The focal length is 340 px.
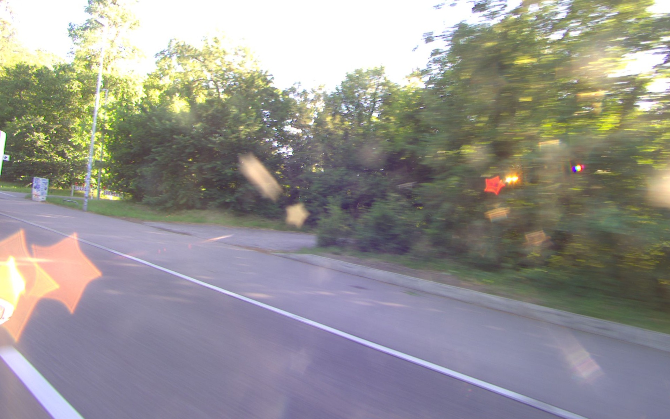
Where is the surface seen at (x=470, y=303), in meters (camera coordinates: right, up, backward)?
(3.23, -1.96, -8.28)

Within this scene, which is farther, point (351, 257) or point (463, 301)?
point (351, 257)

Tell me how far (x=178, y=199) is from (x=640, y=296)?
22.5m

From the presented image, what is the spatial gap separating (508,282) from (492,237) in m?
2.68

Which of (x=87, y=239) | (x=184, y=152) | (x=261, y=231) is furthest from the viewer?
(x=184, y=152)

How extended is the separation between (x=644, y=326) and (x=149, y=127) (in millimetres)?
27321

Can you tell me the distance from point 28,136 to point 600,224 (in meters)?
42.7

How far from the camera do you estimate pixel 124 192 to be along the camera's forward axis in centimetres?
2508

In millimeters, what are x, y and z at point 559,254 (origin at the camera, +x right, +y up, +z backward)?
(6457, -999, -9951)

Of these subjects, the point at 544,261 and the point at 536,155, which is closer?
the point at 536,155

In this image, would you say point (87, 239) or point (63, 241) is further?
point (87, 239)

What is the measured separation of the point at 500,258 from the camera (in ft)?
35.7

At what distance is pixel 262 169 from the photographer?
2202 cm

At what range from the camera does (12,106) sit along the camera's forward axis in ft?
138

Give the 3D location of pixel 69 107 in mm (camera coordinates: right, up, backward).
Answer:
(-27297, 10989, -35171)

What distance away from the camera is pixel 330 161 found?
26.4 m

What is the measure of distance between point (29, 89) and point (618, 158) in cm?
5793

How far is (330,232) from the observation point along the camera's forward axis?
12.9 metres

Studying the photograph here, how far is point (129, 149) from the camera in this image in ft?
77.3

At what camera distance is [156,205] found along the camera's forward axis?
25.3 meters

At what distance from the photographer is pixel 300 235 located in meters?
17.8

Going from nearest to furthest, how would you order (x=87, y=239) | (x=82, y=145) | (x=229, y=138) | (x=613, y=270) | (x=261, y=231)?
(x=613, y=270), (x=87, y=239), (x=261, y=231), (x=229, y=138), (x=82, y=145)

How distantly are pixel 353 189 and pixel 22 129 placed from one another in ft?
112
